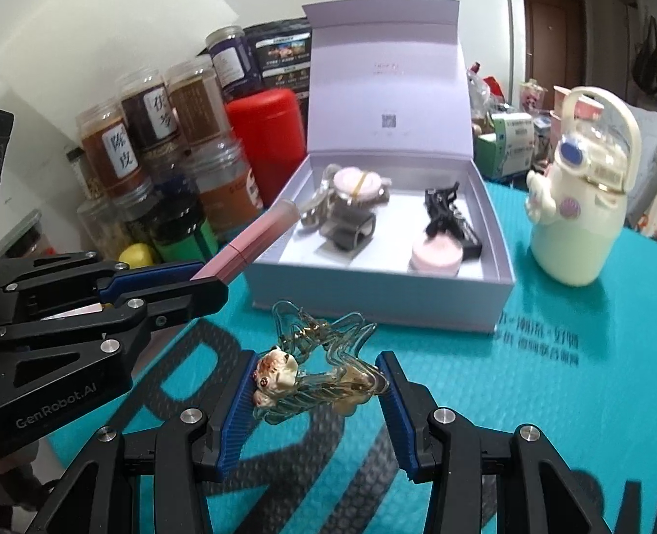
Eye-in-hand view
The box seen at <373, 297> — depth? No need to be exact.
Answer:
23 cm
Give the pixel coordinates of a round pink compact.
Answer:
<436, 258>
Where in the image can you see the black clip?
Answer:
<446, 214>
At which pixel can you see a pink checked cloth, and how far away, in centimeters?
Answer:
No pink checked cloth in view
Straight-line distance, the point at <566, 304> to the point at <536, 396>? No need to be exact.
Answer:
11 cm
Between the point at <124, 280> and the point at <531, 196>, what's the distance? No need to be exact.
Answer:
33 cm
